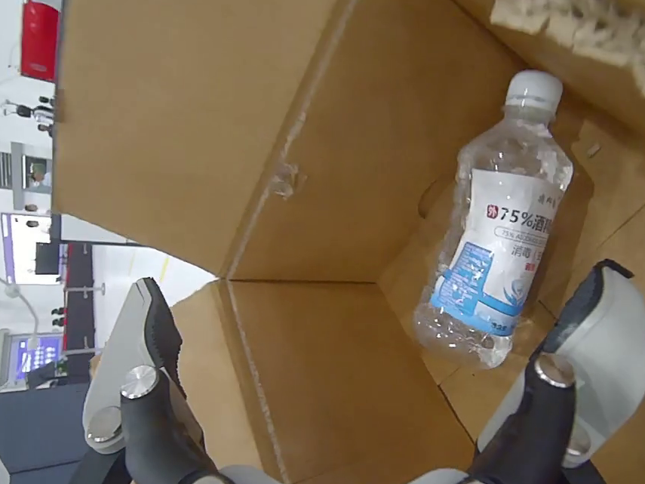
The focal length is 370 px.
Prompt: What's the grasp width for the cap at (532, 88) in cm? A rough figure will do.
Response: 3 cm.

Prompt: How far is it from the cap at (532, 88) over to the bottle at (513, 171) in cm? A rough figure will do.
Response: 5 cm.

